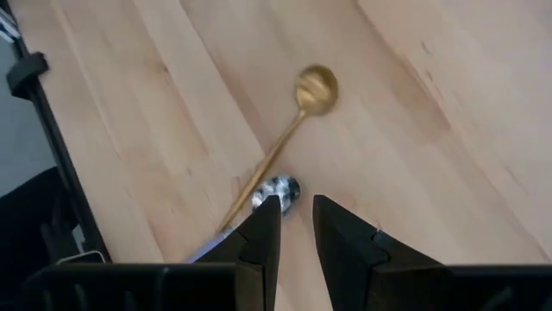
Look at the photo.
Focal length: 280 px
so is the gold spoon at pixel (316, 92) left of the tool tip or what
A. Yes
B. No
B.

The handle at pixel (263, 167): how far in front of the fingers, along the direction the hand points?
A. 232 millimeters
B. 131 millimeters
B.

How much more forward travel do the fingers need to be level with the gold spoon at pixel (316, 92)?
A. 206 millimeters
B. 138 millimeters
B.

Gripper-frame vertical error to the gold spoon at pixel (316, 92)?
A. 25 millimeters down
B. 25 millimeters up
B.

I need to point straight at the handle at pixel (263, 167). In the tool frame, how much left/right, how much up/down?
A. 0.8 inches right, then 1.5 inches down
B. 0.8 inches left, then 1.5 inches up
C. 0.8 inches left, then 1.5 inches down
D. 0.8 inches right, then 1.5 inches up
C.

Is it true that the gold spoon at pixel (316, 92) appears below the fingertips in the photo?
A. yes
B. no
B.

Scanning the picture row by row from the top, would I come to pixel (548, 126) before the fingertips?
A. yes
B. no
A.

